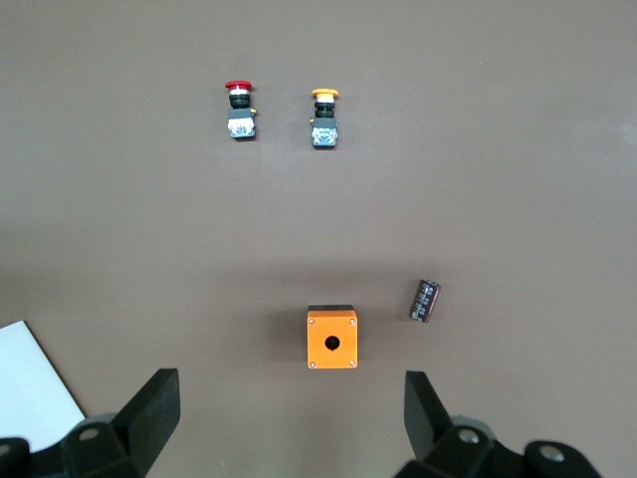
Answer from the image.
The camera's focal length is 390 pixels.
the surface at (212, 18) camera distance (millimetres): 559
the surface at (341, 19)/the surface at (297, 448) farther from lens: surface at (297, 448)
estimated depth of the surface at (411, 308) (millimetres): 622
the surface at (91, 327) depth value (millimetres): 619
